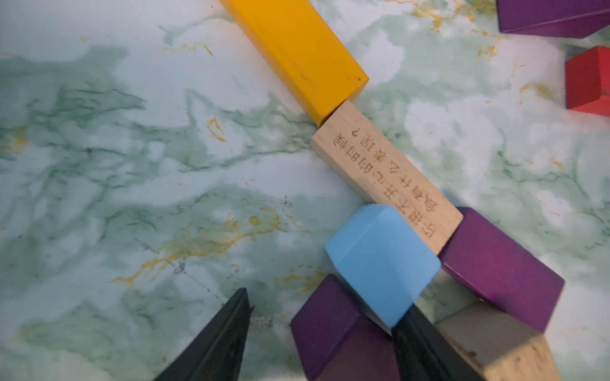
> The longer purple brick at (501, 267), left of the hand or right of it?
right
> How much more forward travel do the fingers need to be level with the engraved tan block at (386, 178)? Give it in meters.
0.024
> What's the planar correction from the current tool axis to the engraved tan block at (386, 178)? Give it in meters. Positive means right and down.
[0.032, -0.044]
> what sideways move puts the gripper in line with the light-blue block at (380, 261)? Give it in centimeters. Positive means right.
2.5
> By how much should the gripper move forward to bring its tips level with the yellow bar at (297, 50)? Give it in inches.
1.9
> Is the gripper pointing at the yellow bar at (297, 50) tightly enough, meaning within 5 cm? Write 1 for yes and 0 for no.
0
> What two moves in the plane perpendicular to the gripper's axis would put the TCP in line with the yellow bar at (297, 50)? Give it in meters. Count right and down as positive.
[-0.008, -0.093]
